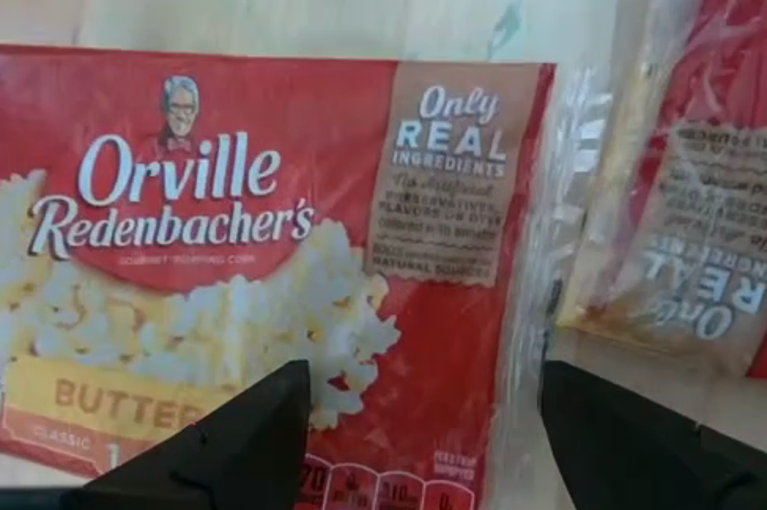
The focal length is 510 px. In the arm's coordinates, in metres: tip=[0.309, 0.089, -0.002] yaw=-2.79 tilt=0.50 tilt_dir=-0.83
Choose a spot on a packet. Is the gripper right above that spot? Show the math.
Packet: at (218, 284)
Going straight down, the gripper lands at: (424, 377)
Error right in the picture ≈ -0.042 m
Error up in the picture ≈ 0.020 m
Picture right, in the arm's axes = (cos(yaw), sin(yaw)) = (cos(-2.79), sin(-2.79)) = (-0.939, -0.344)
Picture up, in the arm's axes = (-sin(yaw), cos(yaw)) = (0.344, -0.939)
Move = error right * picture right + error up * picture up = -0.042 * (-0.939, -0.344) + 0.020 * (0.344, -0.939) = (0.046, -0.004) m
New position = tip + move = (0.309, 0.089) + (0.046, -0.004) = (0.355, 0.085) m
Distance to move = sqrt(0.046^2 + (-0.004)^2) = 0.046 m
Lined up (within 0.02 m)? 0.046 >= 0.02, so no
